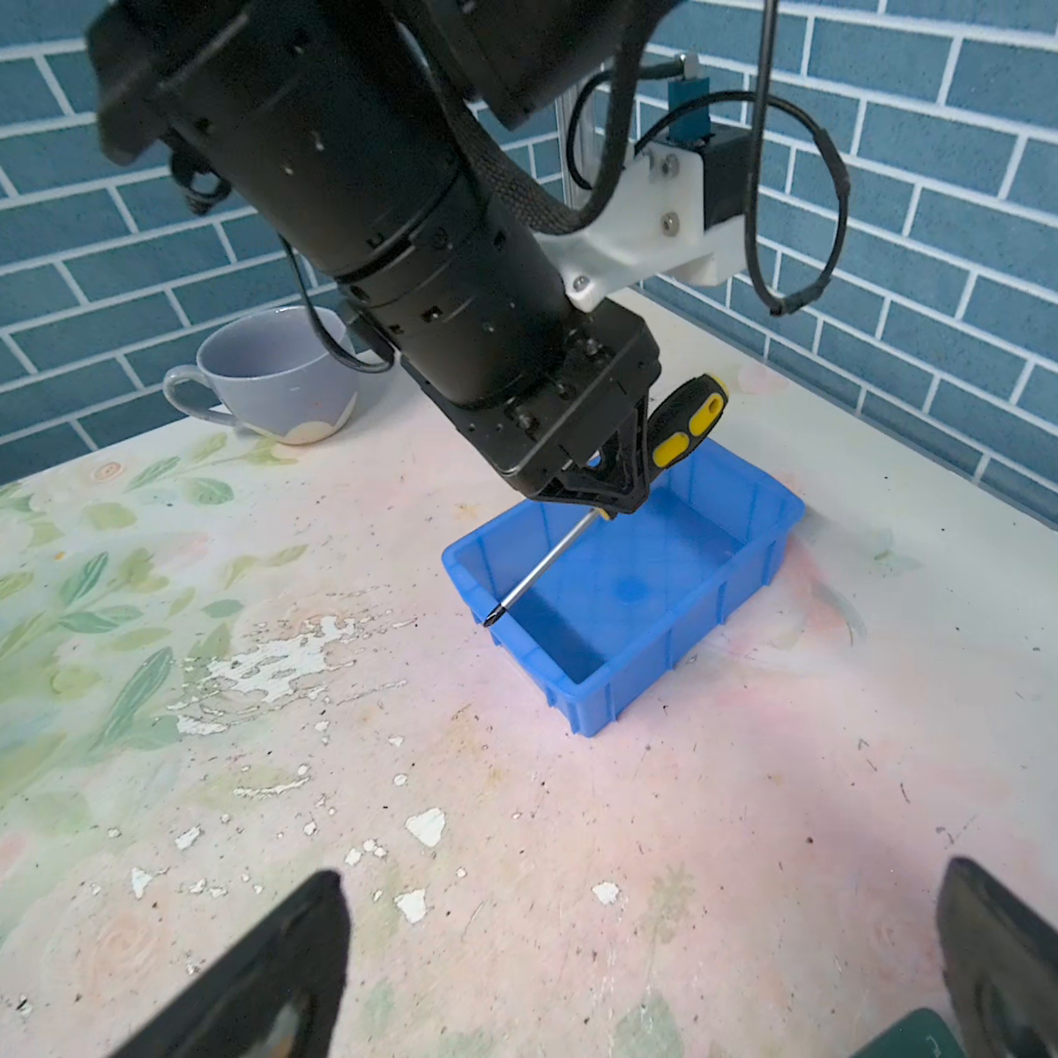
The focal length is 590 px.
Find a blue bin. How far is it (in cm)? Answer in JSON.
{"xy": [661, 570], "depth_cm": 43.4}
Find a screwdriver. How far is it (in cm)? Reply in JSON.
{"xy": [685, 416], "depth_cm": 22.5}
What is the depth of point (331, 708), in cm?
36.6
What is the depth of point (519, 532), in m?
0.401
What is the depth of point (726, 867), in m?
0.301
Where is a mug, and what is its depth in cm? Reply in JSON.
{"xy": [286, 391], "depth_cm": 49.3}
